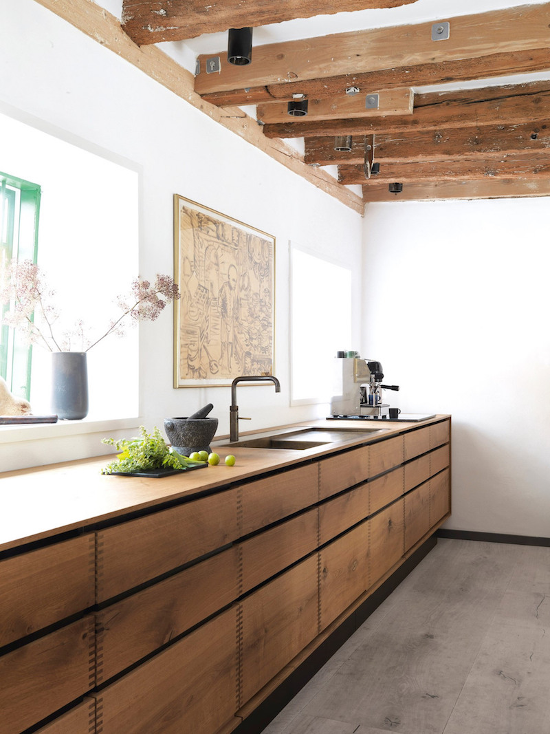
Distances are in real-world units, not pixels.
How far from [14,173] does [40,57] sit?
653 millimetres

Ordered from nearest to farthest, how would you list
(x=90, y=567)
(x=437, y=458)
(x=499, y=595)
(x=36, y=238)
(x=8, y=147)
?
(x=90, y=567), (x=8, y=147), (x=36, y=238), (x=499, y=595), (x=437, y=458)

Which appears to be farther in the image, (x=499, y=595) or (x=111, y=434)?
(x=499, y=595)

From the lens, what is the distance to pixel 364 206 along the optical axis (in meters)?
5.62

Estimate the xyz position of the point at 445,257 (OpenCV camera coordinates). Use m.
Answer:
(1.35, -0.87, 5.39)

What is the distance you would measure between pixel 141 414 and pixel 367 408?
2261 millimetres

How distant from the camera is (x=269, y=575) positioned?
2.31 meters

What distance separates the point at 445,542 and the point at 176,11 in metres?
4.18

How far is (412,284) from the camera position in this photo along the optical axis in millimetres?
5480

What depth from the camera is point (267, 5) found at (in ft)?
7.82

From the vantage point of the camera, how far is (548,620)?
11.6ft

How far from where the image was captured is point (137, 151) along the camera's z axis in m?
2.80

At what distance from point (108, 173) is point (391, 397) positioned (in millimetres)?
3411

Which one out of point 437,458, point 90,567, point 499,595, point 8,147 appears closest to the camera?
point 90,567

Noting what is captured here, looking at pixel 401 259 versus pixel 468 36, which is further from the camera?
pixel 401 259

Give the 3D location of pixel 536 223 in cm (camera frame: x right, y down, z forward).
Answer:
(197, -108, 511)

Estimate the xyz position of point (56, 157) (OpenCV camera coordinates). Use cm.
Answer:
(-83, -79, 257)

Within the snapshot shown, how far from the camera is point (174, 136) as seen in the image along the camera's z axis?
305 cm

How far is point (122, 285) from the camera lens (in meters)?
2.77

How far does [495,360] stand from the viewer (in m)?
5.22

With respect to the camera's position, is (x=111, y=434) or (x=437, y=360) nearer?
(x=111, y=434)

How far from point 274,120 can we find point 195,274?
3.81 feet

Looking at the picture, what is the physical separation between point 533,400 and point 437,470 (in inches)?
37.4
